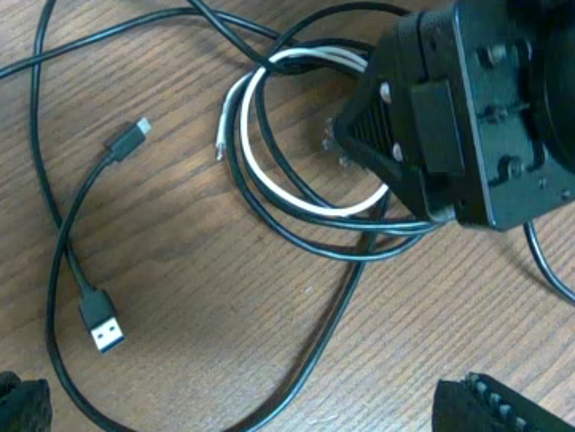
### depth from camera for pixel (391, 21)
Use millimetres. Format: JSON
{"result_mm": 325}

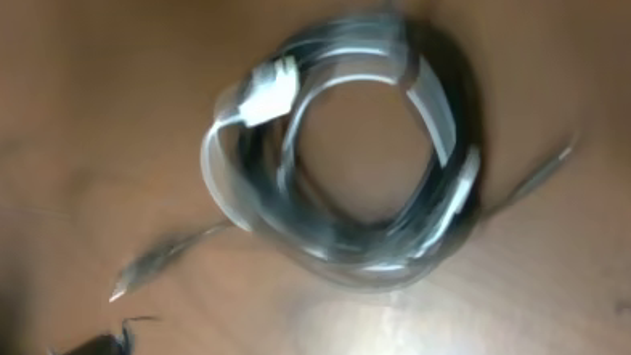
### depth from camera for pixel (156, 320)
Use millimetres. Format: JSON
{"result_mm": 363}

